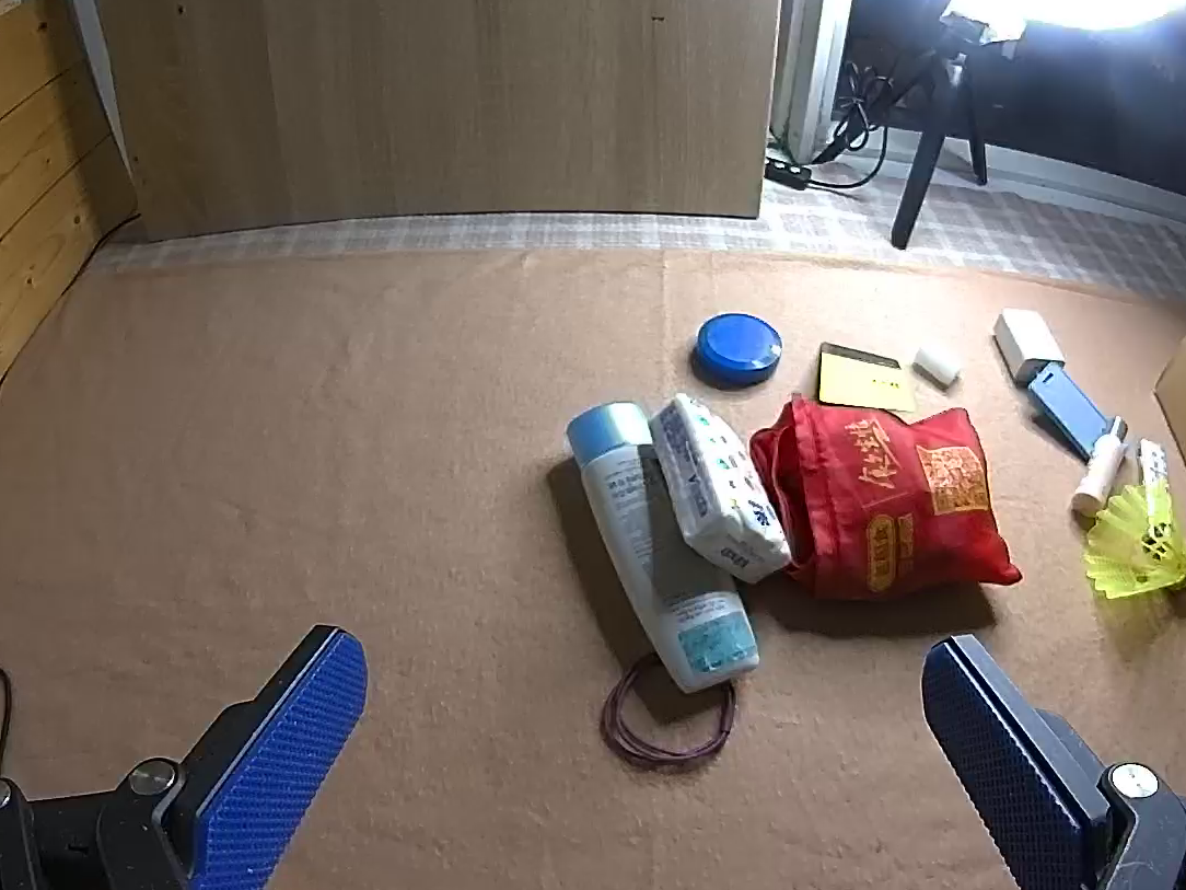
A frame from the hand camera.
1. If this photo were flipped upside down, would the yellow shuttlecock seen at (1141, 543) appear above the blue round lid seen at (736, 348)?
Yes.
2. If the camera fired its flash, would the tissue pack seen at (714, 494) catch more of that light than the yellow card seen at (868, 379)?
Yes.
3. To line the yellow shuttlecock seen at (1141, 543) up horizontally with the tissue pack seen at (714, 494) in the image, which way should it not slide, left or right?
Right.
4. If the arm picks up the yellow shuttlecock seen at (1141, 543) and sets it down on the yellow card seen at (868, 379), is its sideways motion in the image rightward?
No.
